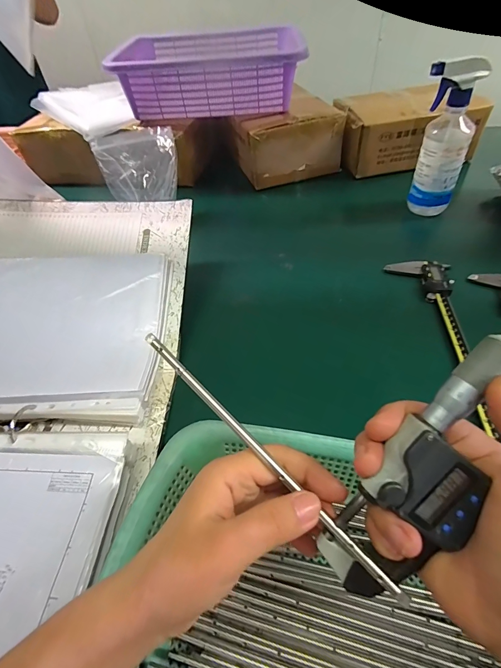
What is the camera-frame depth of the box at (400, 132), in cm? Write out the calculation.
Edges: (342, 140), (489, 117)
Real size across the line of sight ~ 32.0 cm
Size in pixels = sqrt((489 - 342)**2 + (140 - 117)**2) = 149 px
Focal length ~ 340 px
Distance from the camera = focal length * real size / size in pixels = 340 * 32.0 / 149 = 73.0 cm
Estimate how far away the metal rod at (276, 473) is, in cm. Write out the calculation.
Edges: (147, 337), (408, 606)
Real size across the line of sight ~ 20.9 cm
Size in pixels = sqrt((408 - 147)**2 + (606 - 337)**2) = 375 px
Distance from the camera = focal length * real size / size in pixels = 340 * 20.9 / 375 = 18.9 cm
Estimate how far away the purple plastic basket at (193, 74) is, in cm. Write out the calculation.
Edges: (104, 69), (308, 55)
Real size across the line of sight ~ 44.1 cm
Size in pixels = sqrt((308 - 104)**2 + (69 - 55)**2) = 204 px
Distance from the camera = focal length * real size / size in pixels = 340 * 44.1 / 204 = 73.5 cm
